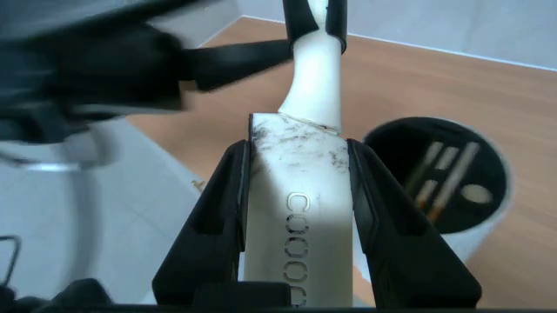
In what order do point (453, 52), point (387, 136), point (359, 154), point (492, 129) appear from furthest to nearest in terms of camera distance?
point (453, 52)
point (492, 129)
point (387, 136)
point (359, 154)

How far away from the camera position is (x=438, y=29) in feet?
2.170

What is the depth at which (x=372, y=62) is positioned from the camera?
2.398ft

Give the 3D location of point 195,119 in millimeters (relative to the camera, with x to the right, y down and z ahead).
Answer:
(-226, -97, 775)

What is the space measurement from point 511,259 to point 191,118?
2.370 ft

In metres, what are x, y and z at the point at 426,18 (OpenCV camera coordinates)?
(0.348, -0.320, 0.663)

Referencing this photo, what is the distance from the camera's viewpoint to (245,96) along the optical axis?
78.3 cm

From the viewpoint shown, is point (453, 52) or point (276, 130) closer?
point (276, 130)

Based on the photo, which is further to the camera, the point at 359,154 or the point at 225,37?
the point at 225,37

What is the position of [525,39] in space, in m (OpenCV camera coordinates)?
(0.490, -0.229, 0.559)

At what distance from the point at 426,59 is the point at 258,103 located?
0.425 metres

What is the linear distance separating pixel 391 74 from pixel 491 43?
206 mm

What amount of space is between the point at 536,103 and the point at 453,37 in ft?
0.763

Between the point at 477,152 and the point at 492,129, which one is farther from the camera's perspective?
the point at 492,129

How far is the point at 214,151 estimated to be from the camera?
0.665 meters

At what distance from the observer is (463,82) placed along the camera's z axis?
602mm

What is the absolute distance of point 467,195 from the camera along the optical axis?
9.81 inches

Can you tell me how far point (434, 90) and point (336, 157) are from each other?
0.590m

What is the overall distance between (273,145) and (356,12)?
791mm

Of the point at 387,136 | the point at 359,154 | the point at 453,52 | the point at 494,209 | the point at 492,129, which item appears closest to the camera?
the point at 359,154

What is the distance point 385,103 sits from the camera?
0.620 meters

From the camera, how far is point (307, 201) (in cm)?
11.5

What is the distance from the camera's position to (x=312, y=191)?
11.7 centimetres
